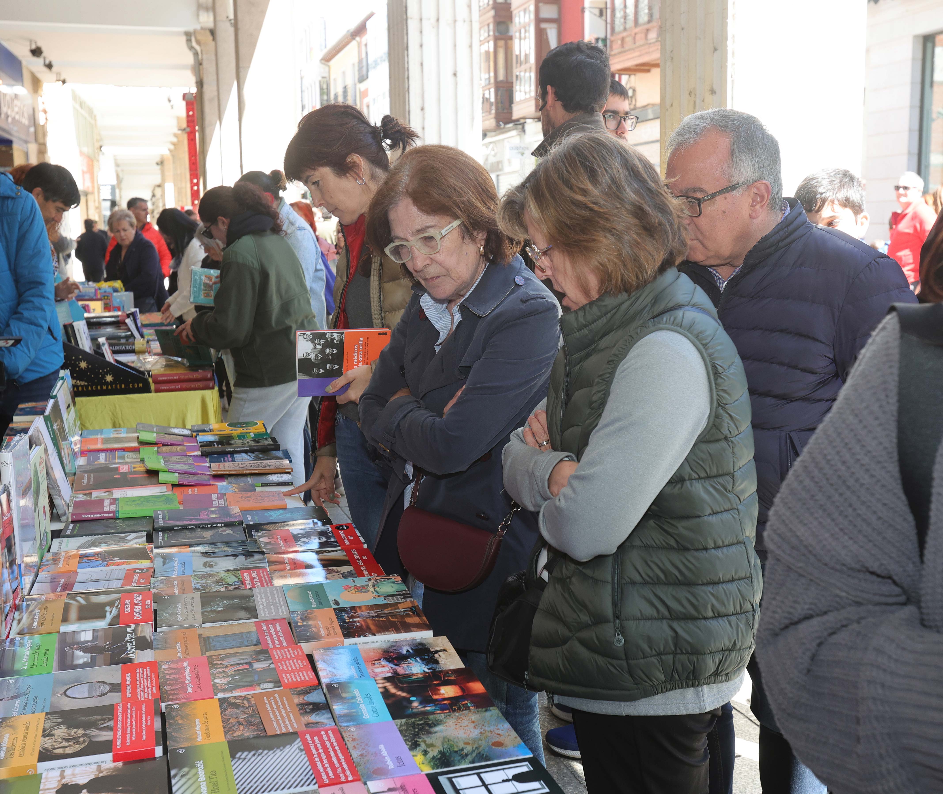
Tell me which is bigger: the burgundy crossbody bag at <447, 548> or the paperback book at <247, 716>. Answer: The paperback book
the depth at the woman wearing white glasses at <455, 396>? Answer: 2.38 m
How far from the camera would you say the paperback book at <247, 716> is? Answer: 1.85 m
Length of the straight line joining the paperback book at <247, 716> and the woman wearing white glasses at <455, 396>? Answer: 0.74 m
